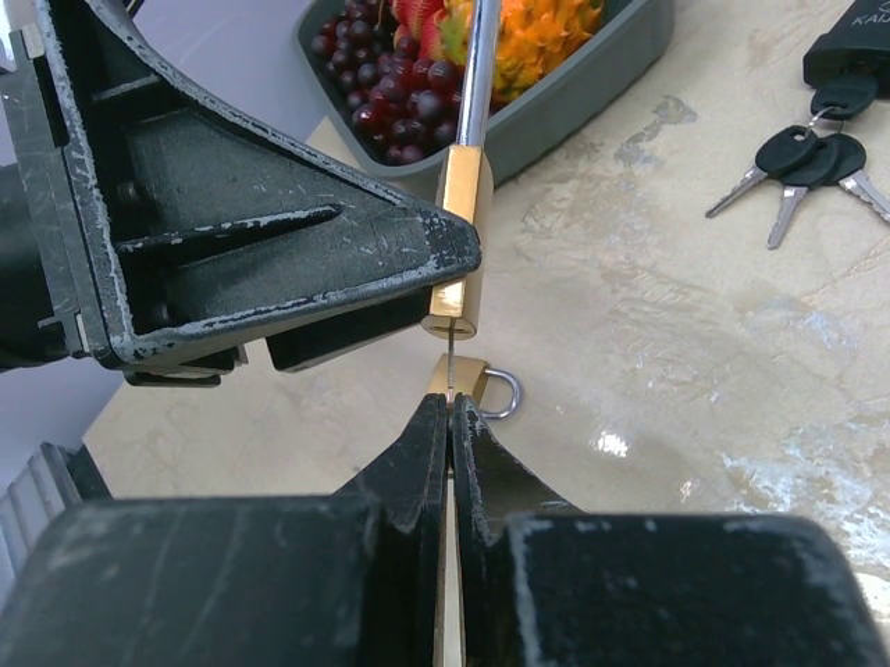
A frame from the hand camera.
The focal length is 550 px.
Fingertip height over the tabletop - 0.148m
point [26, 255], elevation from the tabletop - 0.224m
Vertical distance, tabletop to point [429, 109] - 0.063m
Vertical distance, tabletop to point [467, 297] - 0.169m
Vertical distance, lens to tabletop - 0.271m
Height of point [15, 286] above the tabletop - 0.221m
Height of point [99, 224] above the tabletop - 0.229m
